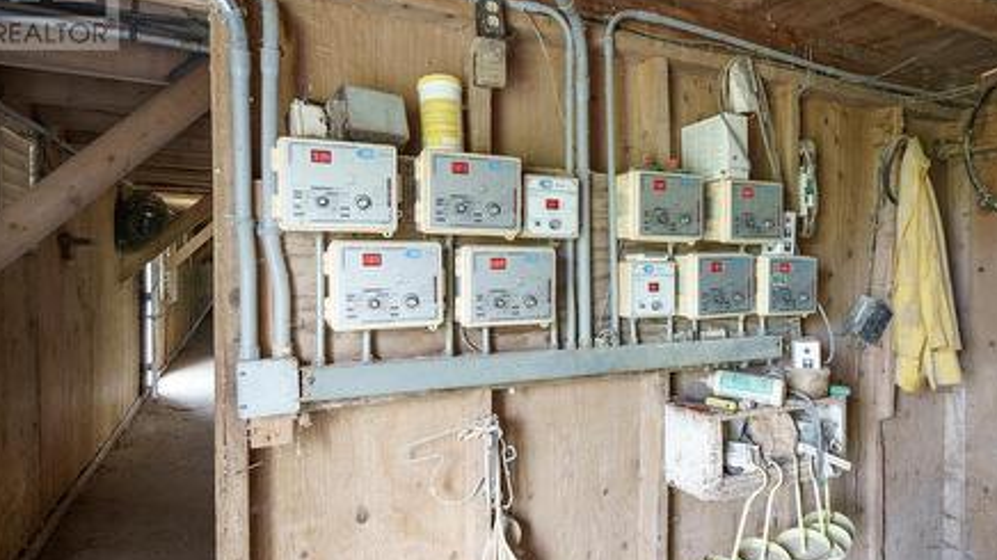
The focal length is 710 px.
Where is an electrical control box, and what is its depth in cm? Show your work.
Position in the image: (335, 186)
Edge pixels: (275, 177), (394, 195)
Size in the image = sqrt((394 - 275)**2 + (195 - 177)**2) = 120 px
Physical size ~ 25.1 cm
Depth = focal length * physical size / size in the image = 710 * 25.1 / 120 = 148.5 cm
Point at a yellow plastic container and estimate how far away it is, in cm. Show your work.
Position in the image: (440, 110)
Edge pixels: (437, 74), (444, 147)
Size in the image = sqrt((444 - 437)**2 + (147 - 74)**2) = 73 px
Physical size ~ 16.8 cm
Depth = focal length * physical size / size in the image = 710 * 16.8 / 73 = 163.4 cm
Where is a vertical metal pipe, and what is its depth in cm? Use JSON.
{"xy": [268, 184], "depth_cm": 152.0}
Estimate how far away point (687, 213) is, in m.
1.904
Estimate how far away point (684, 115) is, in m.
2.122
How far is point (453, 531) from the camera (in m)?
1.773
